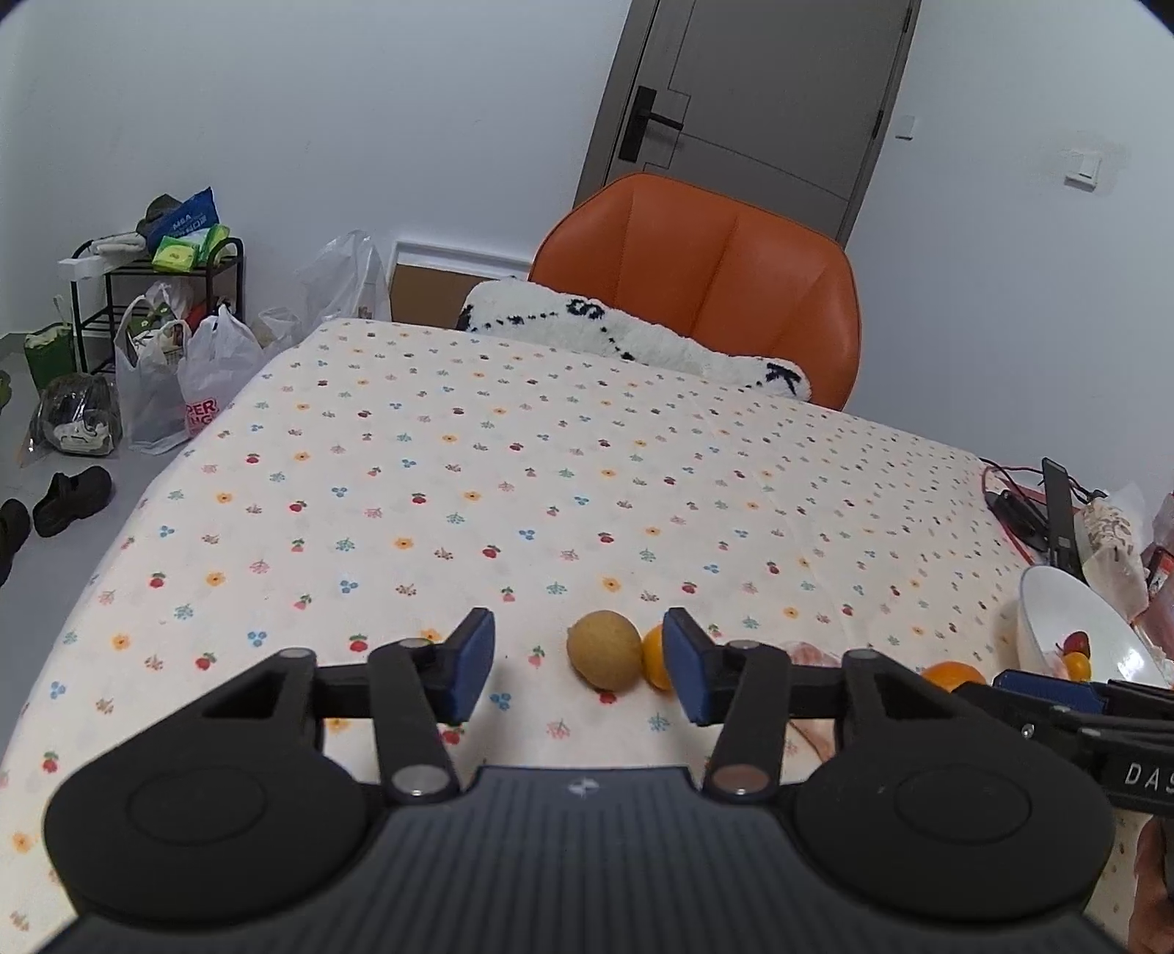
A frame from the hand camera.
Q: With zero at the image's left edge, would a horizontal ruler reading at the larger orange at <960, 671> exceed one at the brownish-yellow fruit at <605, 654>?
A: yes
Q: In image pixels, stepping by dx = x of the brownish-yellow fruit at <605, 654> minus x of the larger orange at <960, 671> moves you which way, right or left?
A: left
